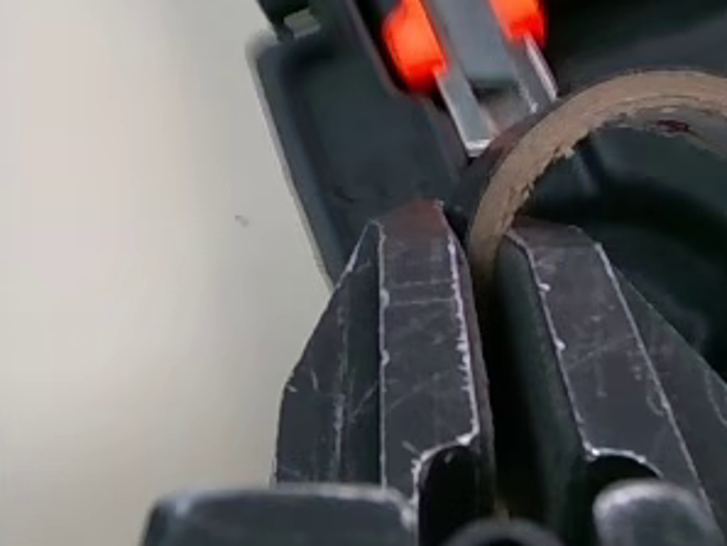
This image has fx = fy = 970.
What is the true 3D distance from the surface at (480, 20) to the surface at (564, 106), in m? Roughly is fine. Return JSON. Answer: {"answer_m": 0.08}
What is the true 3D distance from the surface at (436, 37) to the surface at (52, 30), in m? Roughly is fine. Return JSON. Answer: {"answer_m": 0.10}
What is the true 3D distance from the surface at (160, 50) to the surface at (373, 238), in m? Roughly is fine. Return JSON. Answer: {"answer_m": 0.14}
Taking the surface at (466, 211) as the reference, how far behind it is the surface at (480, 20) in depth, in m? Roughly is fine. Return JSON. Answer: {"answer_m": 0.07}
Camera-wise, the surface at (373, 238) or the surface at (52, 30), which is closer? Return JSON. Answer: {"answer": "surface at (373, 238)"}
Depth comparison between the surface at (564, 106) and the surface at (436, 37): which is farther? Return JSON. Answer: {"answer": "surface at (436, 37)"}
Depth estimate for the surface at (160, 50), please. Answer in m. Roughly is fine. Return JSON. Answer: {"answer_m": 0.21}
